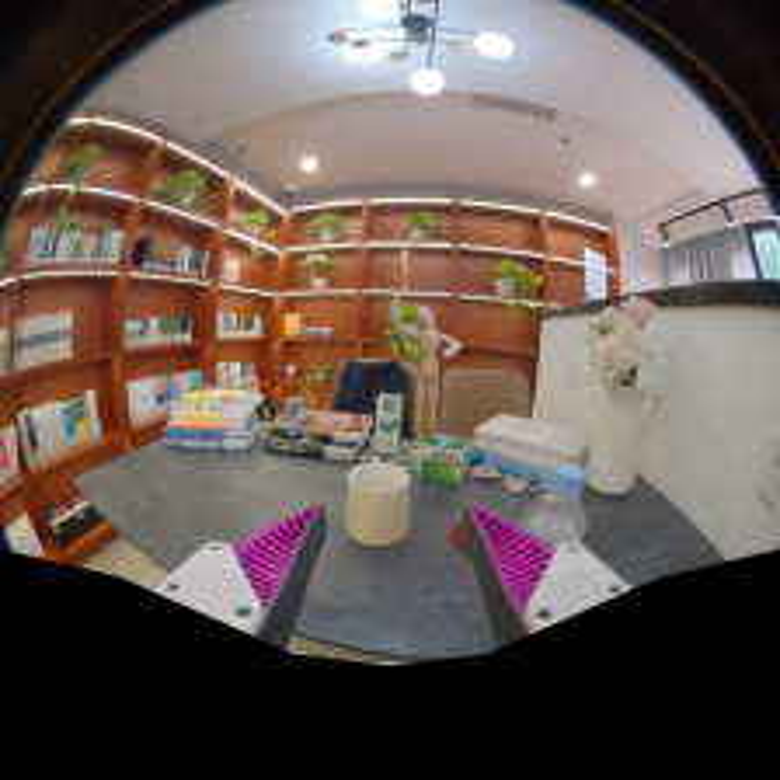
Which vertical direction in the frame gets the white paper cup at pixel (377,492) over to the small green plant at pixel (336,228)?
up

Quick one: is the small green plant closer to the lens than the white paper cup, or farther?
farther

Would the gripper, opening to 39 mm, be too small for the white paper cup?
yep

